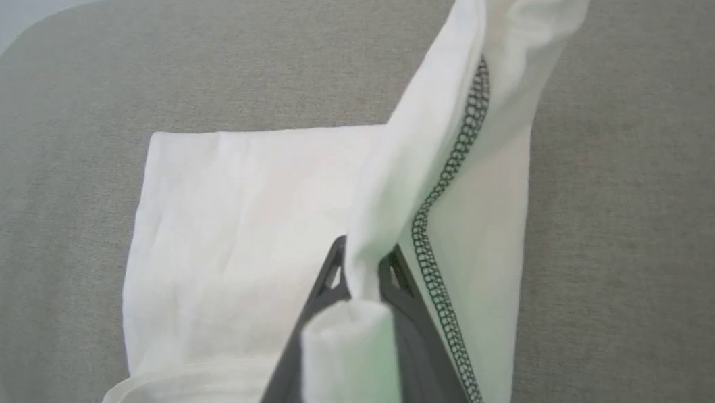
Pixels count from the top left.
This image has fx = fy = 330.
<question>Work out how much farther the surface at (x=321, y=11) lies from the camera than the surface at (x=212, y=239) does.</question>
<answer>7.6 cm</answer>
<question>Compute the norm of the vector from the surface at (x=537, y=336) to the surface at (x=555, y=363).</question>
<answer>1.4 cm</answer>
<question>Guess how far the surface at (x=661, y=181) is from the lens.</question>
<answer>17.2 cm</answer>
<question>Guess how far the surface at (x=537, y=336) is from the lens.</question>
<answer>16.1 cm</answer>
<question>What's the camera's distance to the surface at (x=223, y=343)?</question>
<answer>19.3 cm</answer>
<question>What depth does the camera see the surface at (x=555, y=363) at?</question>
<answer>15.6 cm</answer>
